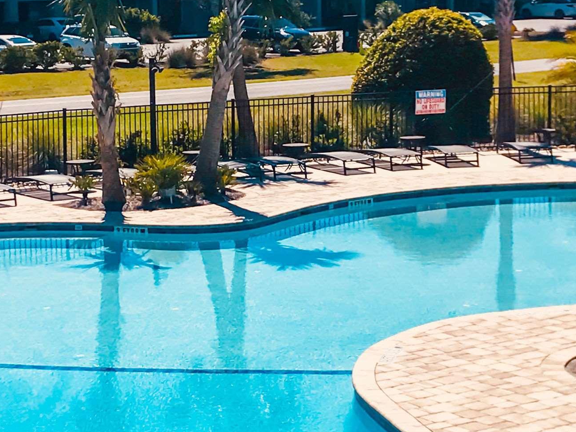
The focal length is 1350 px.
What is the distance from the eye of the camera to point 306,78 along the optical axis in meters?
48.0

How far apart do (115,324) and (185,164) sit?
828 cm

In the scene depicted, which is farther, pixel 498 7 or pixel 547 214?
pixel 498 7

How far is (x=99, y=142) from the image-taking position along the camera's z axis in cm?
2563

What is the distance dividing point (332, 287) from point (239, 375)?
4.49 metres

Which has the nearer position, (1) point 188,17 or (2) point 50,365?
(2) point 50,365

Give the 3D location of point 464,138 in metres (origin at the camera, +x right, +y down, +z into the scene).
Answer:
(4.17, -1.84, 31.91)

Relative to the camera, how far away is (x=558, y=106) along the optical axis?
1317 inches

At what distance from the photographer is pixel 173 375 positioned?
15741mm

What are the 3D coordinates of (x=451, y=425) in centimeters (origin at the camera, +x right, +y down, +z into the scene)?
(150, 191, 1227)

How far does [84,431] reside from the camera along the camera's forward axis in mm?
13962

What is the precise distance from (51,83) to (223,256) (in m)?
22.9

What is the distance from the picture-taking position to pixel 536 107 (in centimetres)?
3411

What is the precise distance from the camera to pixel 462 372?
14047mm

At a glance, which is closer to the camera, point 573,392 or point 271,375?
point 573,392

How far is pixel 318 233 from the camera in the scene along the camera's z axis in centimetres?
2388

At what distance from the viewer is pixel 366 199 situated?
2571 cm

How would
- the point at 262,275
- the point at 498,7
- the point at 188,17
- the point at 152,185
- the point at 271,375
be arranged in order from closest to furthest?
the point at 271,375 < the point at 262,275 < the point at 152,185 < the point at 498,7 < the point at 188,17

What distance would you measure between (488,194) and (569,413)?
14332 mm

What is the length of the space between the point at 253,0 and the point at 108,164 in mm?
4341

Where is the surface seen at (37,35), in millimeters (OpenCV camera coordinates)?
(-10721, -7713, 58099)

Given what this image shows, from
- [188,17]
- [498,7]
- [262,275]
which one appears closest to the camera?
[262,275]

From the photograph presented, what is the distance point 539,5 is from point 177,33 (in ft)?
66.6
